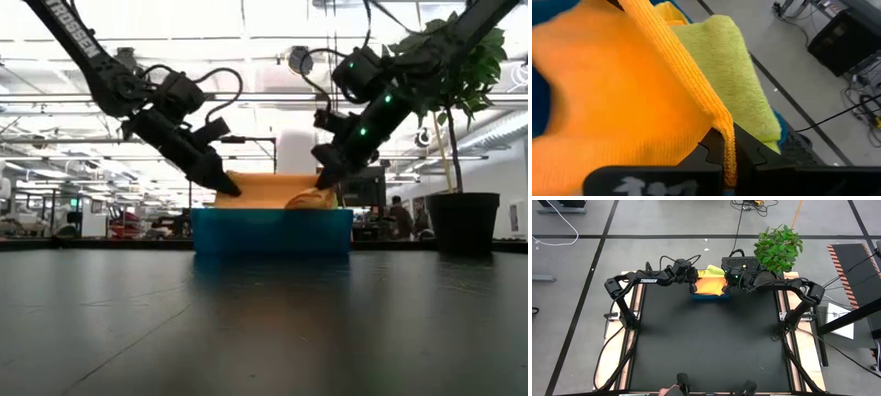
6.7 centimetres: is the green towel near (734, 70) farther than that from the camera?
yes
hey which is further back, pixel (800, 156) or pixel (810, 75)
pixel (810, 75)
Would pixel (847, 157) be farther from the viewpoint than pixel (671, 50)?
yes
